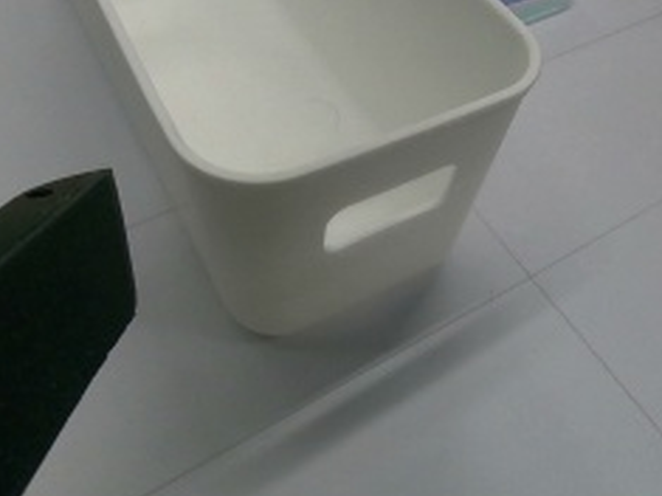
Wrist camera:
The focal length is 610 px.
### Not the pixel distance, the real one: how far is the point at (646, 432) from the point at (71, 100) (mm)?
262 millimeters.

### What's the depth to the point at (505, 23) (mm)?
163 millimeters.

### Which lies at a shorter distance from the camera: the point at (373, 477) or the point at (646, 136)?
The point at (373, 477).

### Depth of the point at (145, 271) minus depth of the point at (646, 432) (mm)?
31 millimeters.

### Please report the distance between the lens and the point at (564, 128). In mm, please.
270 millimeters.

